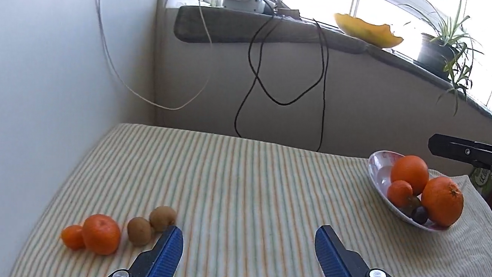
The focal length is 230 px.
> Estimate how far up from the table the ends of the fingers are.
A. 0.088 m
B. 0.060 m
A. 0.088 m
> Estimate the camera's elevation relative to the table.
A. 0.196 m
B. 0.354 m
A. 0.196 m
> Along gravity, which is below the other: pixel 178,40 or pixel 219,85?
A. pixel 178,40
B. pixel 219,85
B. pixel 219,85
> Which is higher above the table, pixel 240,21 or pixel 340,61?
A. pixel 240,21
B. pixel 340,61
A. pixel 240,21
